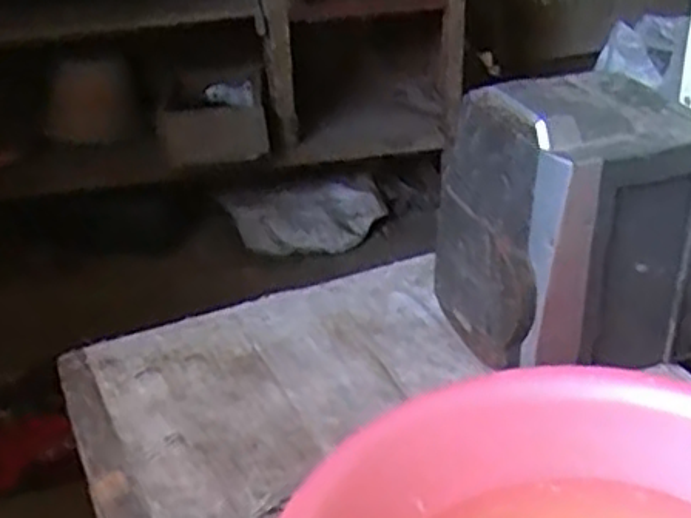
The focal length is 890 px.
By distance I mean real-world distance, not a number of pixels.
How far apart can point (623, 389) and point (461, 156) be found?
0.915 ft

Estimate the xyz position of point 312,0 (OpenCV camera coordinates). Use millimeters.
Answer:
(-73, -572, 1976)

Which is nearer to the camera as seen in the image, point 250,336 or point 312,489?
point 312,489

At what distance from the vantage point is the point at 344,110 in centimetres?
219.2

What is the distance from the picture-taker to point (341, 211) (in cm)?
229.7

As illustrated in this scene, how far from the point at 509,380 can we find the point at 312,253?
1618mm

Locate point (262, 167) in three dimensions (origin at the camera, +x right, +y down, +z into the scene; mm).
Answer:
(-200, -222, 2163)

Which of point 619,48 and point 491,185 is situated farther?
point 619,48

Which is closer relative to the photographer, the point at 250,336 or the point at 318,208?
the point at 250,336

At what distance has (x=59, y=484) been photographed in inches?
59.69

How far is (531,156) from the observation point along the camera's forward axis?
749mm

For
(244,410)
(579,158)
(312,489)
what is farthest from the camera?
(244,410)

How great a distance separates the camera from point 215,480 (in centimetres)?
77.1

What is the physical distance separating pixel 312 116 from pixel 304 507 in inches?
63.71

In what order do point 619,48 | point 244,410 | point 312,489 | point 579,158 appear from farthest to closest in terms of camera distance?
point 619,48 > point 244,410 > point 579,158 > point 312,489

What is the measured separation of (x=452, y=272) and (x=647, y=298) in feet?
0.630

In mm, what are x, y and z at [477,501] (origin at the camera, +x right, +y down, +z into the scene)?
(100, 184, 673)

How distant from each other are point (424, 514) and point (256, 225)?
157.6 centimetres

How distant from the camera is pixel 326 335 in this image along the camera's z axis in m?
0.949

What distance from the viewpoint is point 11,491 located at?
154.5cm

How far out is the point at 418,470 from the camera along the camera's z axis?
66.7 cm

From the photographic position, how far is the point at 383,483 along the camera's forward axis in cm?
64.9

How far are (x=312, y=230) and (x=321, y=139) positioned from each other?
232 mm
